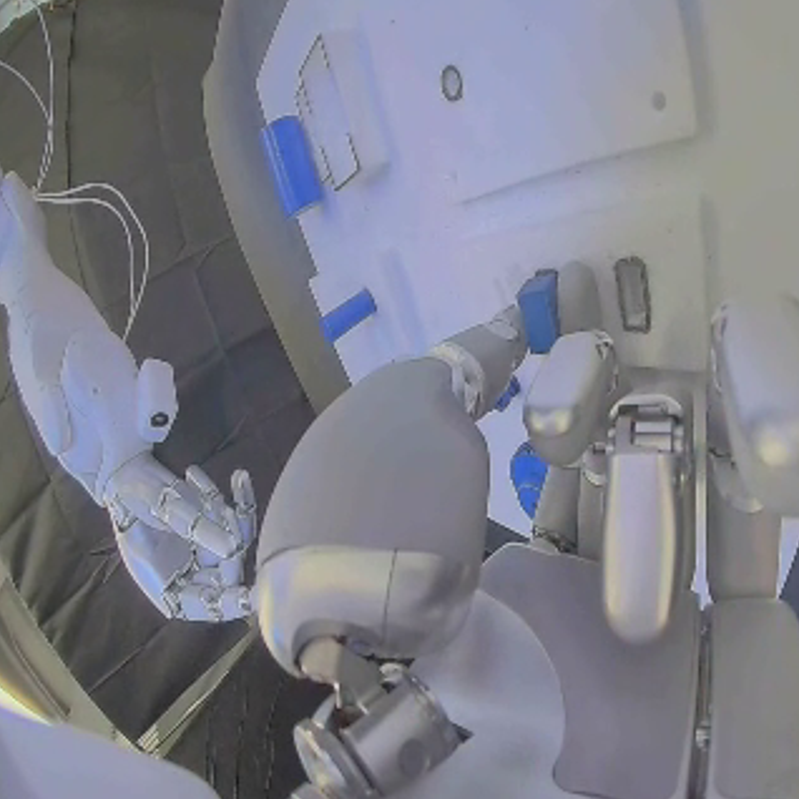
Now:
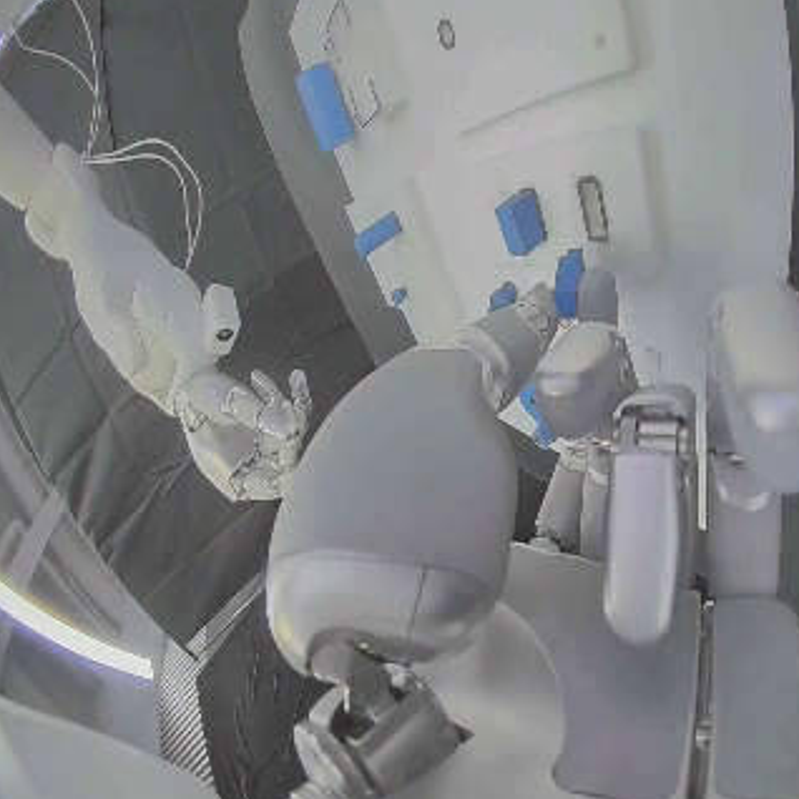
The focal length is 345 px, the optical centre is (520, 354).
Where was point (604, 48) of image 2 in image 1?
[663, 110]
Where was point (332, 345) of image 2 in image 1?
[287, 425]
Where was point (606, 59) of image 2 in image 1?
[666, 122]
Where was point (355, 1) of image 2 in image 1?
[339, 40]
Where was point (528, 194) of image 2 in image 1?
[549, 277]
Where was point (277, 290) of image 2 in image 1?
[230, 363]
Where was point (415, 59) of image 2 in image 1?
[408, 111]
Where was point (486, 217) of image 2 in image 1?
[487, 299]
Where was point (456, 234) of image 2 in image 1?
[443, 319]
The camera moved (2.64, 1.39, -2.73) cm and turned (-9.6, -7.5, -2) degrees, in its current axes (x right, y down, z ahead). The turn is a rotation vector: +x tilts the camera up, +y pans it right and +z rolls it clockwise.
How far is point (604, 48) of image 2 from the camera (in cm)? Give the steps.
Same point in image 1: (663, 110)
Lens distortion: too large to triangulate
Depth: about 9.6 cm
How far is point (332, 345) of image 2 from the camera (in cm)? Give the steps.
Same point in image 1: (287, 425)
Lens distortion: too large to triangulate
Depth: about 114.6 cm
